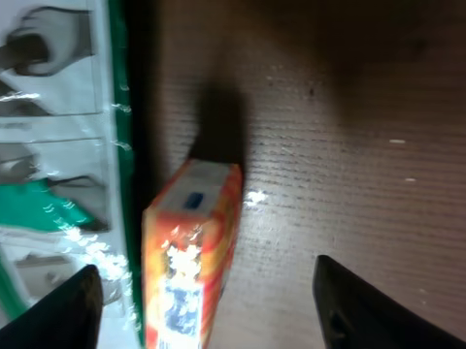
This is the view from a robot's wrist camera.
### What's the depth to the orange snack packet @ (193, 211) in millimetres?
106 millimetres

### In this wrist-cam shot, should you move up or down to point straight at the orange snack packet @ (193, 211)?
up

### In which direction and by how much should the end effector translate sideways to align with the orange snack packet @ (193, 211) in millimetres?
left by 2 millimetres

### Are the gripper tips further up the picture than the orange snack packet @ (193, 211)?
no

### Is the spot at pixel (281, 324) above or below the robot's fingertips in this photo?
below

